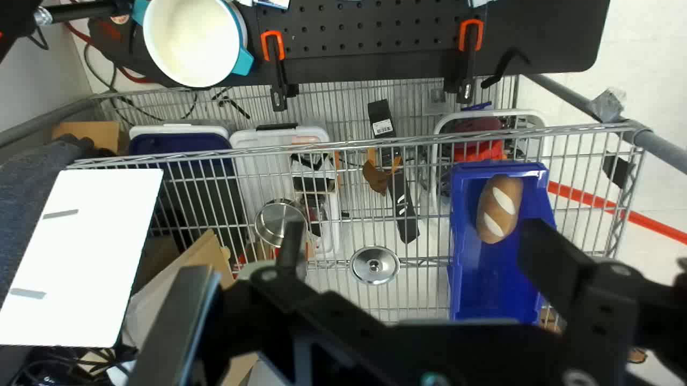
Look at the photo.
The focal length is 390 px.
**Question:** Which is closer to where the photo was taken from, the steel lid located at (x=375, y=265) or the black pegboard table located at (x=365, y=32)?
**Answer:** The black pegboard table.

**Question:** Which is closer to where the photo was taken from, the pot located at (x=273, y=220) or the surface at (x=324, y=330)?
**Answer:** The surface at (x=324, y=330).

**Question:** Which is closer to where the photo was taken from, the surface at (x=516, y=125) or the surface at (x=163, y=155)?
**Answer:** The surface at (x=163, y=155).

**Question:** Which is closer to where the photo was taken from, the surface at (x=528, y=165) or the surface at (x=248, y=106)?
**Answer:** The surface at (x=528, y=165).

